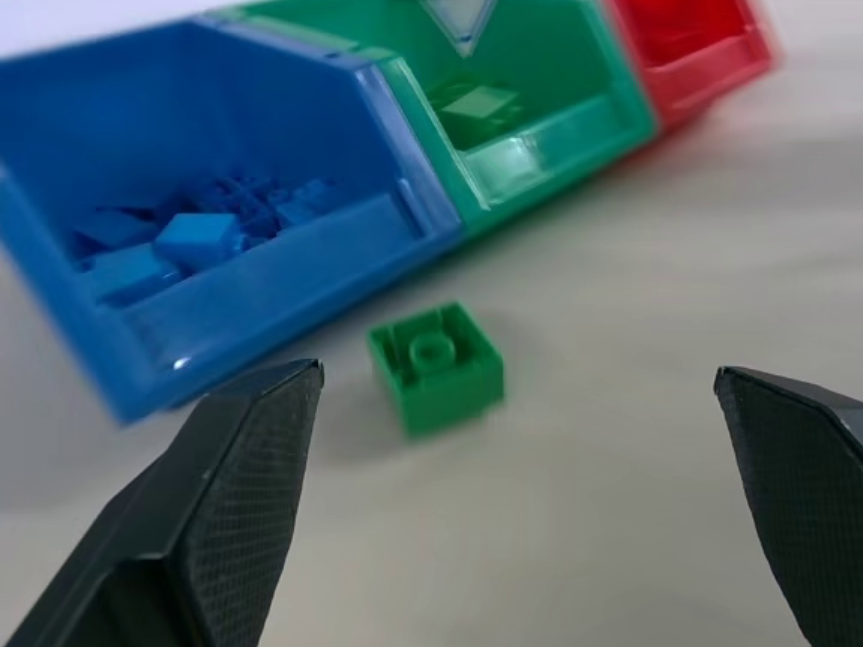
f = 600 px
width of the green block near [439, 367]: 0.03 m
